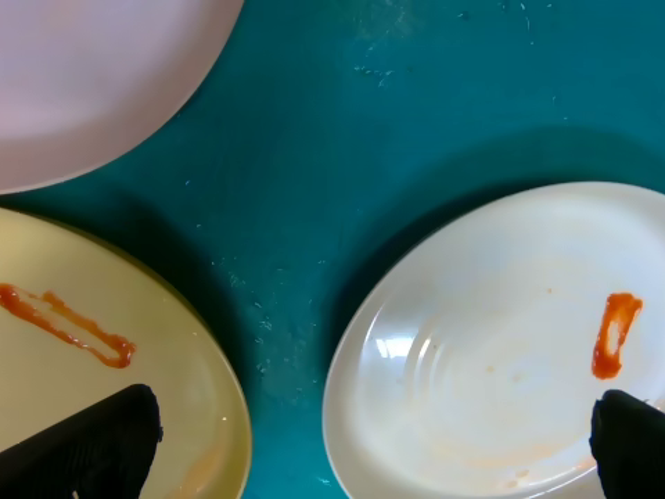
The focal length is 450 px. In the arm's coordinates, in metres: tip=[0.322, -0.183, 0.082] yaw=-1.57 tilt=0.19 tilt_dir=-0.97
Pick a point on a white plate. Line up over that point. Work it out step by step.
White plate: at (464, 388)
Spot straight below the gripper: (339, 261)
Error right in the picture ≈ 0.055 m
Error up in the picture ≈ -0.064 m
Picture right, in the arm's axes = (cos(yaw), sin(yaw)) = (cos(-1.57), sin(-1.57)) = (0.001, -1.000)
Picture up, in the arm's axes = (-sin(yaw), cos(yaw)) = (1.000, 0.001)
Move = error right · picture right + error up · picture up = 0.055 · (0.001, -1.000) + (-0.064) · (1.000, 0.001) = (-0.064, -0.055) m
New position = tip + move = (0.322, -0.183) + (-0.064, -0.055) = (0.258, -0.238) m
Distance to move = √((-0.064)² + (-0.055)²) = 0.084 m
Lined up before the move (within 0.02 m)? 0.084 ≥ 0.02, so no
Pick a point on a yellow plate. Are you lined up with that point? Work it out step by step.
Yellow plate: at (15, 380)
Spot straight below the gripper: (339, 261)
Error right in the picture ≈ -0.125 m
Error up in the picture ≈ -0.043 m
Picture right, in the arm's axes = (cos(yaw), sin(yaw)) = (cos(-1.57), sin(-1.57)) = (0.001, -1.000)
Picture up, in the arm's axes = (-sin(yaw), cos(yaw)) = (1.000, 0.001)
Move = error right · picture right + error up · picture up = -0.125 · (0.001, -1.000) + (-0.043) · (1.000, 0.001) = (-0.043, 0.125) m
New position = tip + move = (0.322, -0.183) + (-0.043, 0.125) = (0.279, -0.058) m
Distance to move = √((-0.043)² + 0.125²) = 0.132 m
Lined up (within 0.02 m)? 0.132 ≥ 0.02, so no
